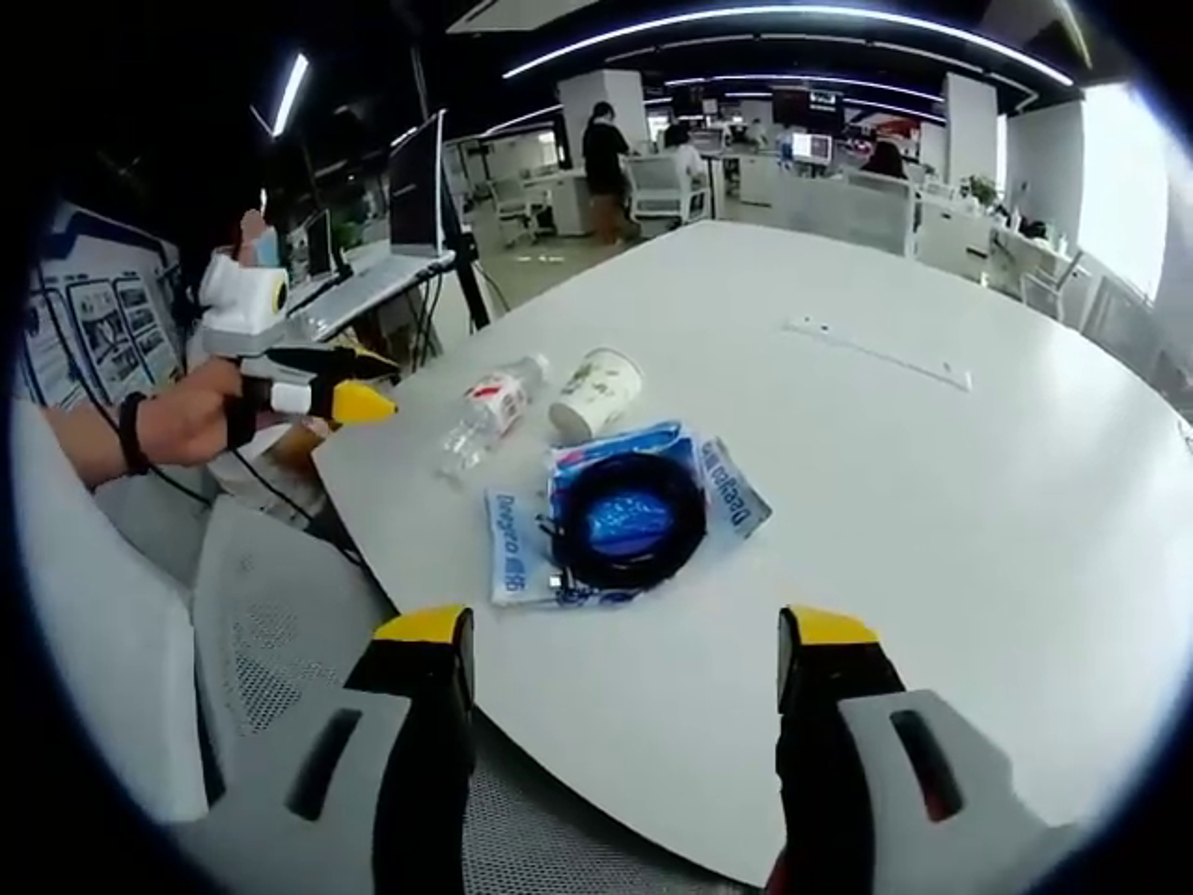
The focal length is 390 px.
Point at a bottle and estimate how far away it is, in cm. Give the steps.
Location: (498, 399)
Edge pixels: (468, 390), (508, 430)
Apparent span = √((508 - 468)² + (430 - 390)²) = 57 px
True span ≈ 5.8 cm
Distance from the camera = focal length · true span / apparent span = 390 · 5.8 / 57 = 39.7 cm
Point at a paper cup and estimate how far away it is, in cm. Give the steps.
Location: (599, 392)
Edge pixels: (563, 438), (625, 356)
Apparent span = √((625 - 563)² + (438 - 356)²) = 103 px
True span ≈ 10.0 cm
Distance from the camera = focal length · true span / apparent span = 390 · 10.0 / 103 = 37.9 cm
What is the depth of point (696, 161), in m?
2.46
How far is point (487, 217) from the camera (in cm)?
436.6
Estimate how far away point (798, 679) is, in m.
0.07
